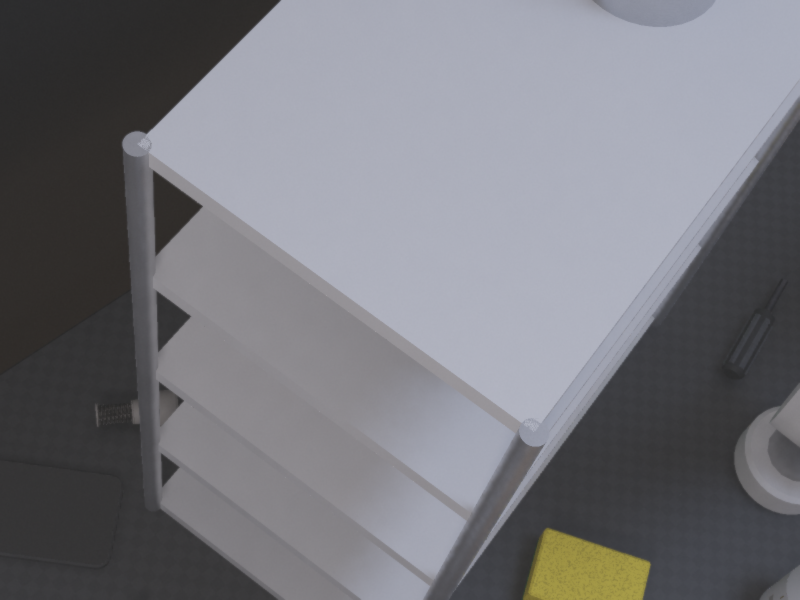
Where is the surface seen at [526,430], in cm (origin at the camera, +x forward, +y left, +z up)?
(69.4, -5.7, -5.9)

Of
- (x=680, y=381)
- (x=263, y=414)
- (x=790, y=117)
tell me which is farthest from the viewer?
(x=680, y=381)

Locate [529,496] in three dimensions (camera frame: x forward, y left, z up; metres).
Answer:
(1.266, -0.106, -0.161)

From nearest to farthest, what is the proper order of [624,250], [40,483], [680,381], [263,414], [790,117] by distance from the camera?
[624,250] < [263,414] < [790,117] < [40,483] < [680,381]

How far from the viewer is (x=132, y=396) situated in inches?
49.57

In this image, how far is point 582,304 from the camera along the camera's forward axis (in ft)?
2.380

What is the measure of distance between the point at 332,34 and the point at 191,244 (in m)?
0.159

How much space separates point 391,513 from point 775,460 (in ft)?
1.443

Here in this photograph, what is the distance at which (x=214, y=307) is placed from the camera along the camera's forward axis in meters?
0.847

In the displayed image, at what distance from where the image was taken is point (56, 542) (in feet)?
3.908

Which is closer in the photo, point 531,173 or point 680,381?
point 531,173

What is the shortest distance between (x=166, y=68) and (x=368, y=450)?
453 mm

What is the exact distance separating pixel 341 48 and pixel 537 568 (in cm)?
56.9

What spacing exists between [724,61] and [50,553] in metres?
0.666

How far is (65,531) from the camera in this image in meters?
1.196

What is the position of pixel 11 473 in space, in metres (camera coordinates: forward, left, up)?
(1.210, 0.304, -0.136)

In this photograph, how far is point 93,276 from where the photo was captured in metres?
1.492

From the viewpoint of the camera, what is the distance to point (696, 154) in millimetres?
770

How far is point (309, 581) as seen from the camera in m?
1.198

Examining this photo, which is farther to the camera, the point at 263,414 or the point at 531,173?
the point at 263,414

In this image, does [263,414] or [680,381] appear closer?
[263,414]

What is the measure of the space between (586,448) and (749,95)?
1.809 ft

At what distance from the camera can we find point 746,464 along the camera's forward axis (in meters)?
1.273
